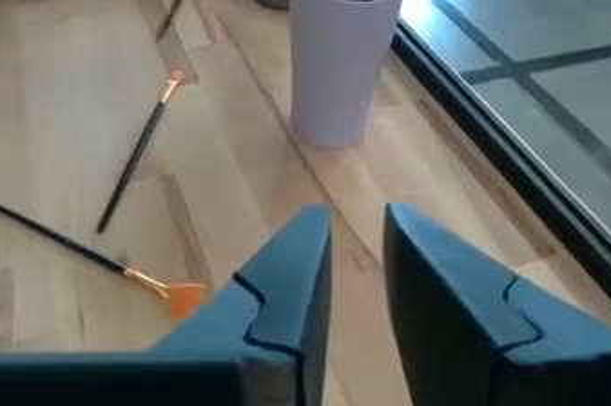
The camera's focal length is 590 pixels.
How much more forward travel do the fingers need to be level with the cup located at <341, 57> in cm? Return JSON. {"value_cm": 28.7}
